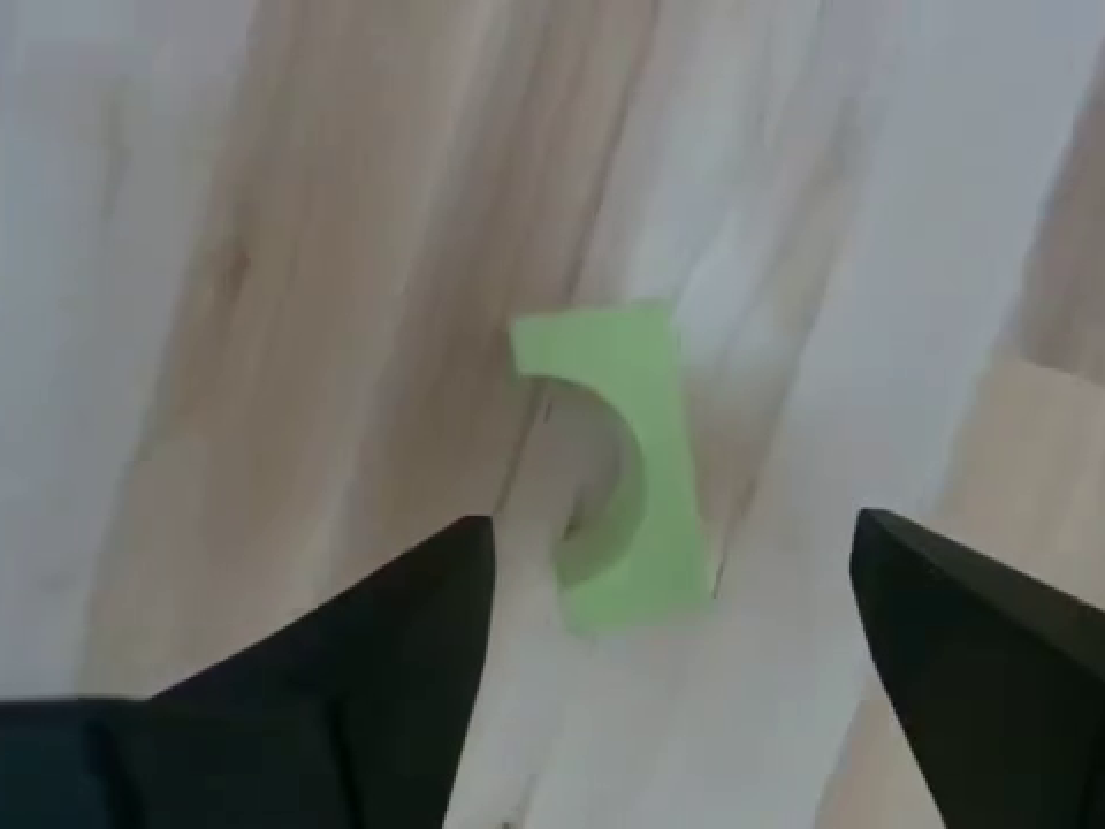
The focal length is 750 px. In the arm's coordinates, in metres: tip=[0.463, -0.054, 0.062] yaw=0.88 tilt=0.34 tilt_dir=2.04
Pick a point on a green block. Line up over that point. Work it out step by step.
Green block: at (631, 560)
Where the gripper would land: (625, 497)
Error right in the picture ≈ 0.000 m
Error up in the picture ≈ -0.011 m
Picture right, in the arm's axes = (cos(yaw), sin(yaw)) = (cos(0.88), sin(0.88)) = (0.637, 0.771)
Picture up, in the arm's axes = (-sin(yaw), cos(yaw)) = (-0.771, 0.637)
Move = error right * picture right + error up * picture up = 0.000 * (0.637, 0.771) + (-0.011) * (-0.771, 0.637) = (0.008, -0.007) m
Goal = tip + move = (0.463, -0.054) + (0.008, -0.007) = (0.471, -0.061) m
Distance to move = sqrt(0.008^2 + (-0.007)^2) = 0.011 m
Lined up already (within 0.02 m)? 0.011 < 0.02, so yes
